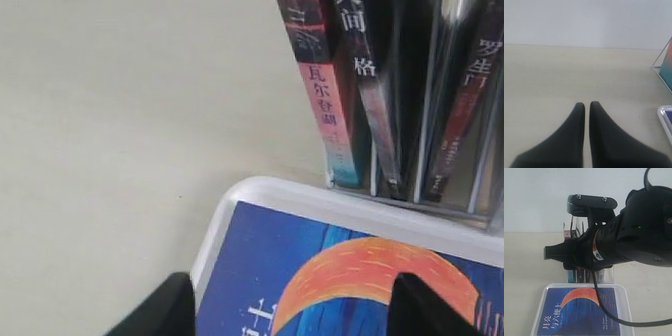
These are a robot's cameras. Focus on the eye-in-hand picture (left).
Query: Tell me the end-effector-frame translation to the red-and-teal-spined book located at (318, 74). I need it in cm.
Result: 1.2 to the right, 3.5 up and 12.8 forward
